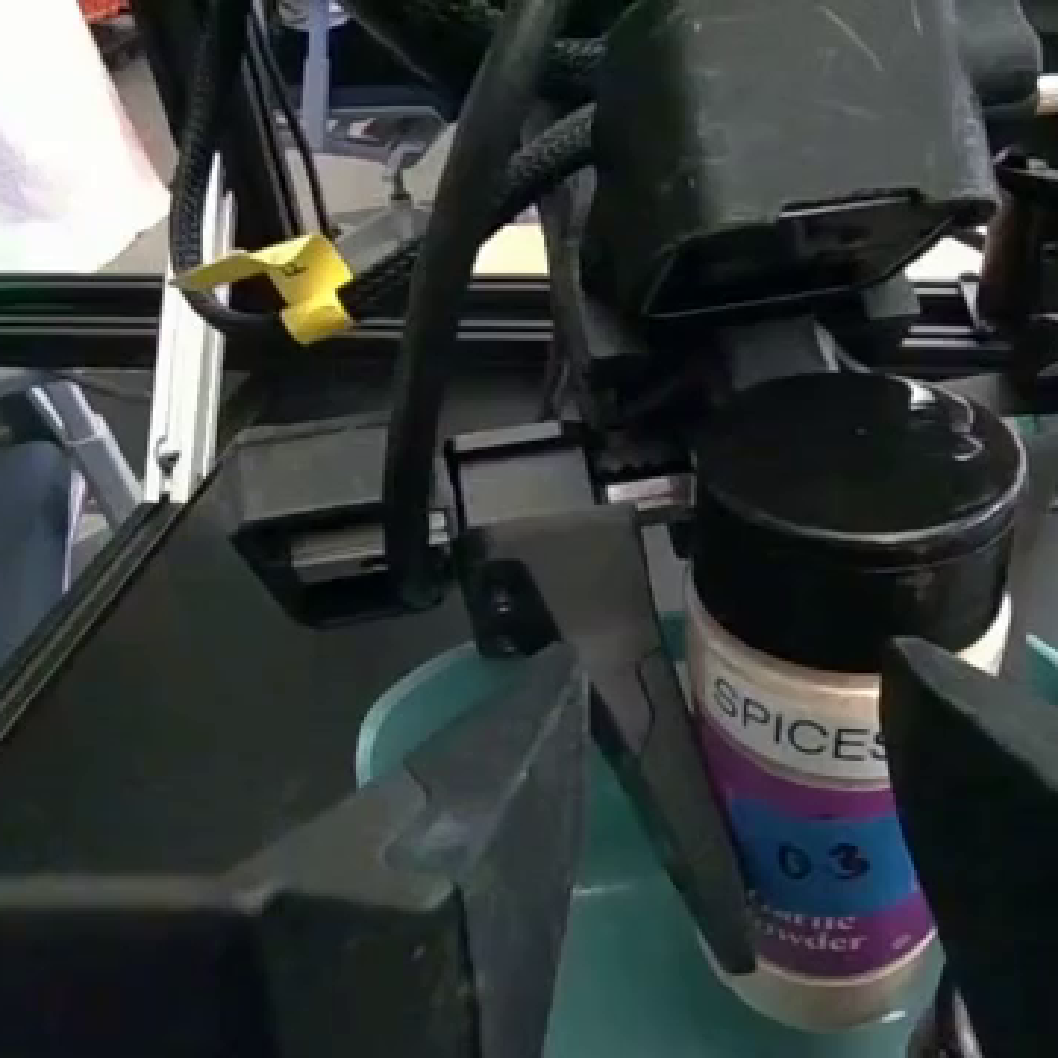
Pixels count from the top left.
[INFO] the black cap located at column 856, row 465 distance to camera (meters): 0.128
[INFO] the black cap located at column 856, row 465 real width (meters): 0.040
